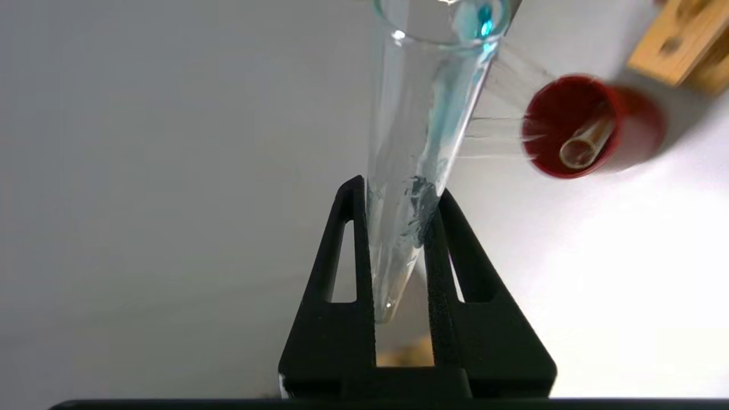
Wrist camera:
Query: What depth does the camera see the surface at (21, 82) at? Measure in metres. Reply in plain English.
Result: From where the picture was taken, the surface at (21, 82) is about 0.278 m away.
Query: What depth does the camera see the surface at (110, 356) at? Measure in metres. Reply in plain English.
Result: From where the picture was taken, the surface at (110, 356) is about 0.492 m away.
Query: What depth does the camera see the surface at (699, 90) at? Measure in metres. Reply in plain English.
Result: From where the picture was taken, the surface at (699, 90) is about 0.288 m away.
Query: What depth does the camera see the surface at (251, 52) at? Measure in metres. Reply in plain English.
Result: From where the picture was taken, the surface at (251, 52) is about 0.333 m away.
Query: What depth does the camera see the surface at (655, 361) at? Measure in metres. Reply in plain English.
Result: From where the picture was taken, the surface at (655, 361) is about 0.330 m away.
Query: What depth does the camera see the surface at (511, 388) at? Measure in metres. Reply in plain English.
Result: From where the picture was taken, the surface at (511, 388) is about 0.065 m away.
